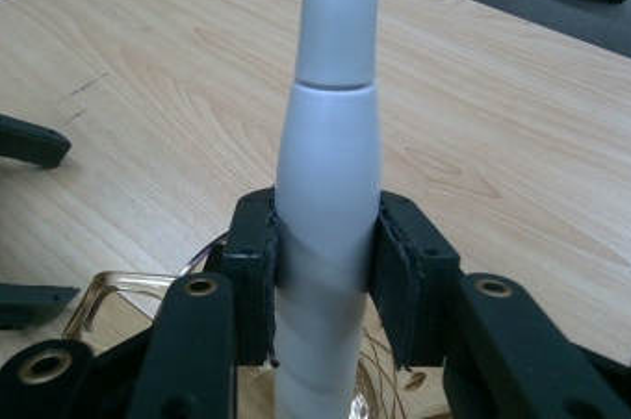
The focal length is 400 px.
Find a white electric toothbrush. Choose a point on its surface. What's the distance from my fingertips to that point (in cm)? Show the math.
Where the fingertips would meet: pixel (318, 219), depth ≈ 11.2 cm
White electric toothbrush: pixel (327, 191), depth ≈ 8.4 cm
Forward = object depth - fingertip depth = 8.4 - 11.2 = -2.8 cm
Right of the fingertips ≈ 0.0 cm
Down from the fingertips ≈ -0.7 cm
Total distance = √(forward² + right² + down²) = √((-2.8)² + 0.0² + (-0.7)²) = 2.9 cm
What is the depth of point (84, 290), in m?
0.206
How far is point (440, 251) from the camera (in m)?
0.075
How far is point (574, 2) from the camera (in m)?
1.352
